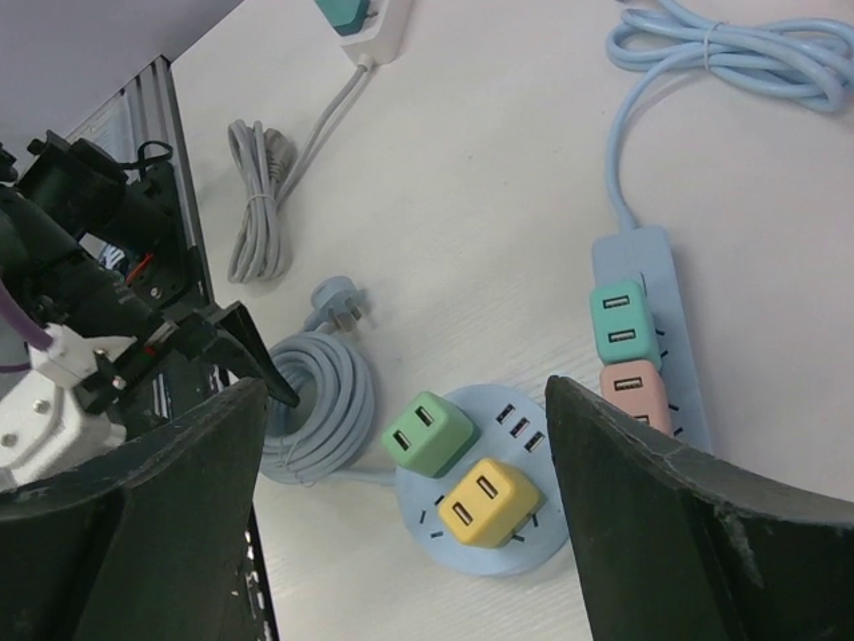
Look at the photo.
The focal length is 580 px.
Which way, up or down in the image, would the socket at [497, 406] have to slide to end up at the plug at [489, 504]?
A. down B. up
A
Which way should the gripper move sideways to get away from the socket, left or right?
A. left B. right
A
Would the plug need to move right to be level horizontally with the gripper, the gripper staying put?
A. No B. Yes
A
